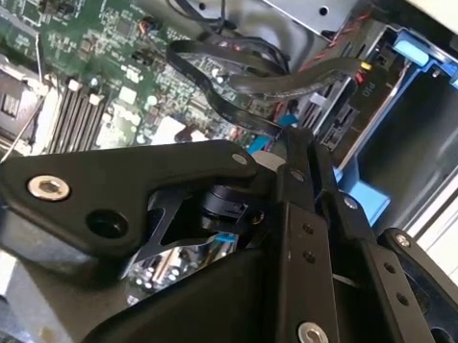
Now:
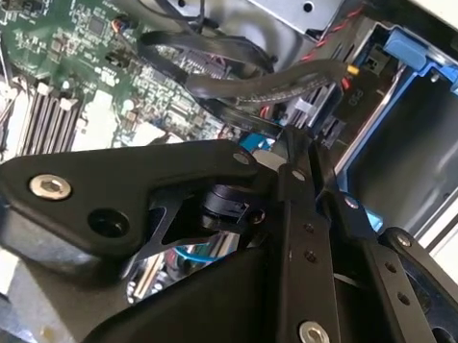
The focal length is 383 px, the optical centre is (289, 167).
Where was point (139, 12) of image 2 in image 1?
[164, 15]
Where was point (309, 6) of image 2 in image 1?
[324, 10]
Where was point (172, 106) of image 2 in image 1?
[192, 101]
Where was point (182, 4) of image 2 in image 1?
[202, 7]
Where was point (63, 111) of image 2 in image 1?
[91, 106]
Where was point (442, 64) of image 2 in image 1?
[442, 61]
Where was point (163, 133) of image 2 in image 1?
[183, 126]
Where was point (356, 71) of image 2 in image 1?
[369, 67]
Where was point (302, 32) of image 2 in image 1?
[318, 33]
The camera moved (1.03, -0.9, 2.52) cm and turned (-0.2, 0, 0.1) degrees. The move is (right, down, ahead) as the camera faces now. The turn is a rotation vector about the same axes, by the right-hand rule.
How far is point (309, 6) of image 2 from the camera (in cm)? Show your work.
Same point in image 1: (324, 10)
Lens distortion: small
With the camera's turn undone = (324, 10) rotated by (0.2, 0, -0.1) degrees = (324, 8)
Shift in x = 324 - 309 = 15 px
Pixels from centre = 324 - 289 = 35 px
Depth = (focal length * move right - pixels from centre * move ahead) / shift = (383 * 1.03 - 35 * 2.52) / 15 = (394.49 - 88.2) / 15 = 306.29 / 15 = 20.4 cm
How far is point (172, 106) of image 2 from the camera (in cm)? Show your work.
Same point in image 1: (192, 101)
Lens distortion: small
With the camera's turn undone = (192, 101) rotated by (0.2, 0, -0.1) degrees = (192, 100)
Shift in x = 192 - 172 = 20 px
Pixels from centre = 192 - 289 = -97 px
Depth = (focal length * move right - pixels from centre * move ahead) / shift = (383 * 1.03 - (-97) * 2.52) / 20 = (394.49 - (-244.44)) / 20 = 638.93 / 20 = 31.9 cm
